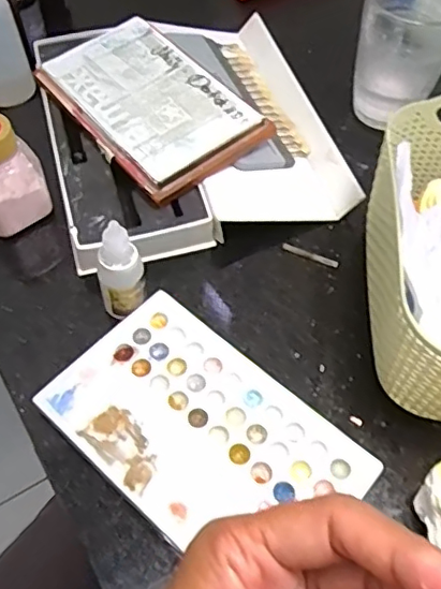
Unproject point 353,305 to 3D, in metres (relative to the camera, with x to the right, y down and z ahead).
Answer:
(0.079, 0.006, 0.356)

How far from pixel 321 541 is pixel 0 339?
0.231 meters

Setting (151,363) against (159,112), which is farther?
(159,112)

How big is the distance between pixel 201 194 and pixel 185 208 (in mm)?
15

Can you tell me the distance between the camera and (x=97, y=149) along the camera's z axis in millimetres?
391

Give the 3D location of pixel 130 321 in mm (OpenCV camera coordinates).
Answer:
(-51, 15, 336)

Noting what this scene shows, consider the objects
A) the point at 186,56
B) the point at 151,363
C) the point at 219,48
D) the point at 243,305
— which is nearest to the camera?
the point at 151,363

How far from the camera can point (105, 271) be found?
1.011 ft

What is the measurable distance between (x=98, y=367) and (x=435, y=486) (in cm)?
17.5

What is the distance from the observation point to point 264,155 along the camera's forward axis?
1.300 feet

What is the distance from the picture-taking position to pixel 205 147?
1.217ft

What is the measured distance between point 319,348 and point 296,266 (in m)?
0.057

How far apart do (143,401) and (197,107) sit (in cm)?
19.5

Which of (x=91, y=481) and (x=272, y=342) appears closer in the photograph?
(x=91, y=481)

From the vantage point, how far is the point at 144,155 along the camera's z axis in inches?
14.40

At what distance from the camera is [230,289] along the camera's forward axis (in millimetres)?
363

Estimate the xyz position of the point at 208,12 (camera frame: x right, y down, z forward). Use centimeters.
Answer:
(-1.5, -36.3, 75.1)

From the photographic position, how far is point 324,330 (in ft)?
1.143

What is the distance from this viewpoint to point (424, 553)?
0.152m

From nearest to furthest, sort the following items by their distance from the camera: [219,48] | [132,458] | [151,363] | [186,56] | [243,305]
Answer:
[132,458], [151,363], [243,305], [186,56], [219,48]

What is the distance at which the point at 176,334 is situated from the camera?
13.15 inches

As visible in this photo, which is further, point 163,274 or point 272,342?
point 163,274

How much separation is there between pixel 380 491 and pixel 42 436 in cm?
17.3
